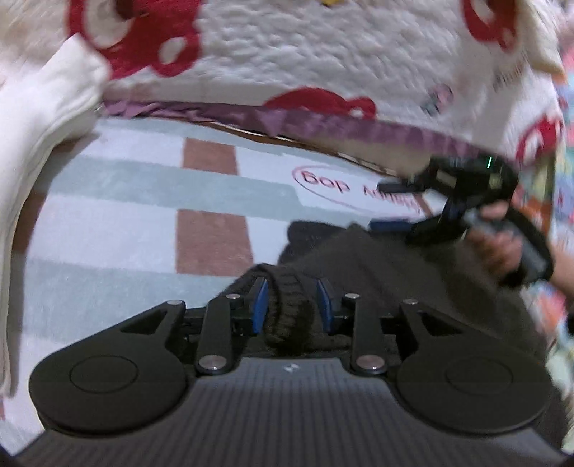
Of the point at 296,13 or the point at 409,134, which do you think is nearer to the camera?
the point at 296,13

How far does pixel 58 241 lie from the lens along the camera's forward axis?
0.157 metres

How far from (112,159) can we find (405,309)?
0.296m

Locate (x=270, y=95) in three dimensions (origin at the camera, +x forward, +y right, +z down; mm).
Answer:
(365, -28, -190)

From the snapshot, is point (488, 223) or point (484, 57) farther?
point (484, 57)

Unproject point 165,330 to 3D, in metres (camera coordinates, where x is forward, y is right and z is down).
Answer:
(0.073, -0.039, 0.033)

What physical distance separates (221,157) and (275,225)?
118 mm

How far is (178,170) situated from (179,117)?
125mm

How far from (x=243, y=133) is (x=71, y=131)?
24.8cm

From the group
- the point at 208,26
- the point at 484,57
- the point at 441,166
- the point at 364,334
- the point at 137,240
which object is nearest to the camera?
the point at 364,334

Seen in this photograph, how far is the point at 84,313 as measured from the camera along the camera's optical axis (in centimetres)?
13.9

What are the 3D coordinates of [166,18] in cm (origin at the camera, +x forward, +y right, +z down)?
(23.9, -15.5, -26.0)

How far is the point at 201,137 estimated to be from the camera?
33.5 cm

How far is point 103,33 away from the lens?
22.1 cm

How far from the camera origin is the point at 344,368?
0.061 m

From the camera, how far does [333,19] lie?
11.58 inches

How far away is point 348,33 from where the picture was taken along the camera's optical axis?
0.313m

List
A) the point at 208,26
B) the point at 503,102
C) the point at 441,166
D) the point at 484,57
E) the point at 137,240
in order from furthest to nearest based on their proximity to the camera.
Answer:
the point at 503,102
the point at 484,57
the point at 208,26
the point at 441,166
the point at 137,240

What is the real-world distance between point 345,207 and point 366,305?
0.927 feet

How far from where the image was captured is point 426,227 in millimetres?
297

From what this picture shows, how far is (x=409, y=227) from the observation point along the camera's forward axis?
12.30 inches

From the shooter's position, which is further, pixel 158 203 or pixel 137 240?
pixel 158 203

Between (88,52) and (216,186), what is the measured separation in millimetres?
258
